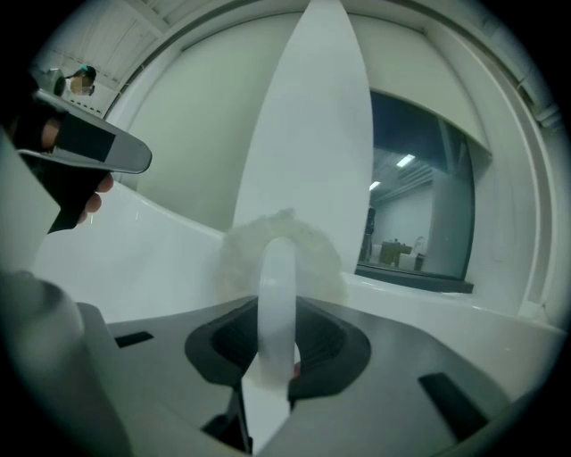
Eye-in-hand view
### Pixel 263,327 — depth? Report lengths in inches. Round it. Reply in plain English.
The range from the camera to pixel 263,327 is 4 inches.

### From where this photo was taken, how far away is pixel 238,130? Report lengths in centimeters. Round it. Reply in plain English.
Pixel 238,130 is at a depth of 41 centimeters.

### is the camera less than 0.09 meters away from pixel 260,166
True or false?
false

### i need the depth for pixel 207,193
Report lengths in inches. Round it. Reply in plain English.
In camera coordinates, pixel 207,193 has a depth of 17 inches.

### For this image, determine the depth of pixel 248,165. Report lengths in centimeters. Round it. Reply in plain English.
The range from the camera to pixel 248,165 is 22 centimeters.

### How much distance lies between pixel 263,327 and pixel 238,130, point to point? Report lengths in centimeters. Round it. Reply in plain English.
Measured point to point, pixel 263,327 and pixel 238,130 are 57 centimeters apart.

